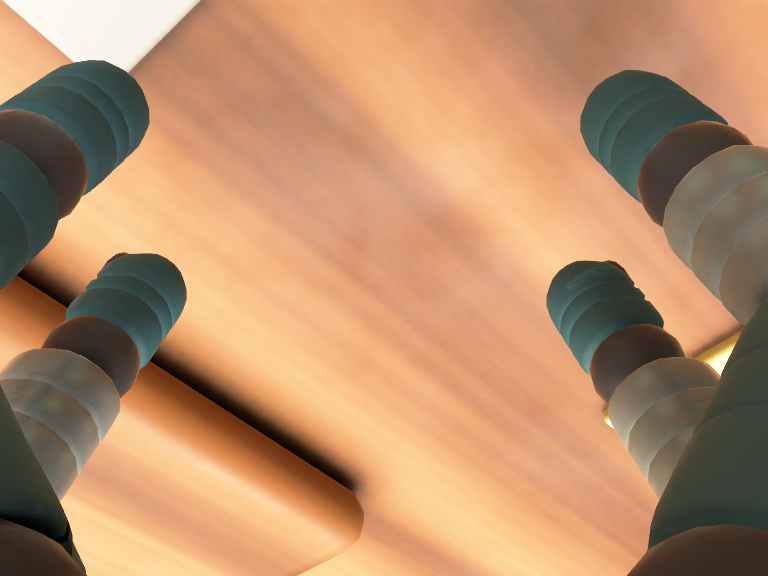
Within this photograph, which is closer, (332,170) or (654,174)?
(654,174)

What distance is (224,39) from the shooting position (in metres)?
0.153

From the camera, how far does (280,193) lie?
0.178m

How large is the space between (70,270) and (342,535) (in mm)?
121

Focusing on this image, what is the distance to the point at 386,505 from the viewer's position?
265 millimetres

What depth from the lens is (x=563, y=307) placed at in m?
0.132

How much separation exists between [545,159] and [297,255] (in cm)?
6.9

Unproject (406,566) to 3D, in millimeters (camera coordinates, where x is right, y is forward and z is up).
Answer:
(9, 292, -114)

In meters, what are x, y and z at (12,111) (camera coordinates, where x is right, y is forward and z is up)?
(-0.049, 0.094, 0.023)

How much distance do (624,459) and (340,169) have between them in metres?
0.151

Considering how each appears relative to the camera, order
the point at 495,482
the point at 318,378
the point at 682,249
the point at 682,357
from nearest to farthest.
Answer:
1. the point at 682,249
2. the point at 682,357
3. the point at 318,378
4. the point at 495,482

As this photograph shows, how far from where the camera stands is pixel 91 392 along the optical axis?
10.9 centimetres

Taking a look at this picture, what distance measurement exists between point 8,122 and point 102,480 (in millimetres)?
147

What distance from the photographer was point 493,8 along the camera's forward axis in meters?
0.151

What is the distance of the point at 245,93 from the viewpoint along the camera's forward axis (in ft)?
0.529

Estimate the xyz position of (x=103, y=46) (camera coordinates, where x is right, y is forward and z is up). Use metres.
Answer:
(-0.058, 0.148, 0.050)

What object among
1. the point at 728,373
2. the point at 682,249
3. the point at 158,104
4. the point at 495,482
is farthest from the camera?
the point at 495,482

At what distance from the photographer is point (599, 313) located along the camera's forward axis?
124mm

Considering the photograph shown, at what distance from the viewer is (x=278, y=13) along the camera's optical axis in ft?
0.493

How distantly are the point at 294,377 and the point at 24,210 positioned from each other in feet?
0.458

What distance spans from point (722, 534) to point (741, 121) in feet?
0.482

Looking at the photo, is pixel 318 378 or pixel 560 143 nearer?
pixel 560 143

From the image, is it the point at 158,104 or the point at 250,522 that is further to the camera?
the point at 250,522
